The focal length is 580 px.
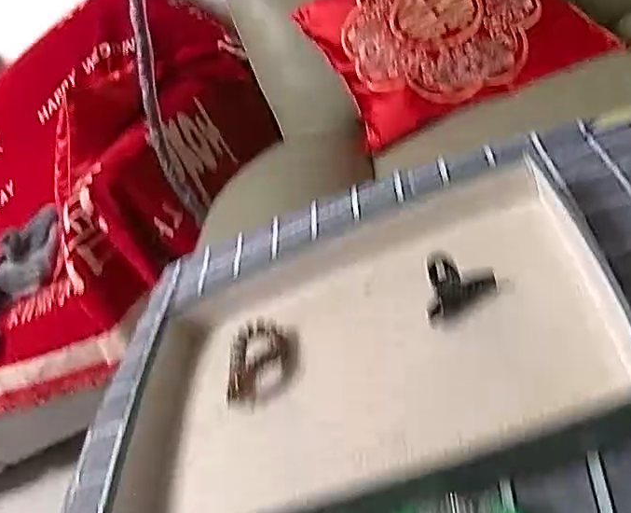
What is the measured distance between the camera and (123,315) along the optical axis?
0.976 metres

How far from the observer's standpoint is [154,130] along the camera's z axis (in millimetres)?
826

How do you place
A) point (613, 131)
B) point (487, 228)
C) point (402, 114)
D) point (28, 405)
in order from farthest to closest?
point (28, 405) > point (402, 114) > point (613, 131) > point (487, 228)

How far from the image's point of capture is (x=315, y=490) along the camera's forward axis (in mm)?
266

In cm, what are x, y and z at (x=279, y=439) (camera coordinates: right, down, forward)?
(-2.2, 10.0, 30.7)

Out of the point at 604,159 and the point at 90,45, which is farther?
the point at 90,45

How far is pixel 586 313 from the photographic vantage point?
26.6 cm

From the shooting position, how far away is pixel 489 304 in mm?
306

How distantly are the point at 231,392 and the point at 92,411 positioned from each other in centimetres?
105.7

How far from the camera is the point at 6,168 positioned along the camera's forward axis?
1.589m

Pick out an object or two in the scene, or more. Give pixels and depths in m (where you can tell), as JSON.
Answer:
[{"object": "red cushion", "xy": [444, 18], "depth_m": 0.834}, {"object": "cream tray", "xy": [399, 465]}, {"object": "black hair clip", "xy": [453, 285], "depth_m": 0.313}]

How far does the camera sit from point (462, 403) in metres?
0.262

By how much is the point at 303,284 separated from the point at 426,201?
10.6 cm

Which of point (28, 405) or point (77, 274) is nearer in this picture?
point (77, 274)

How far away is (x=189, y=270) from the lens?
56.1 centimetres

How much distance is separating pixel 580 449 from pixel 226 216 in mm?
626

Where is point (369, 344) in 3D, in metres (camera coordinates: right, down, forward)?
(0.031, 0.051, 0.330)

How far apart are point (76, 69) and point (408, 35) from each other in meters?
1.018
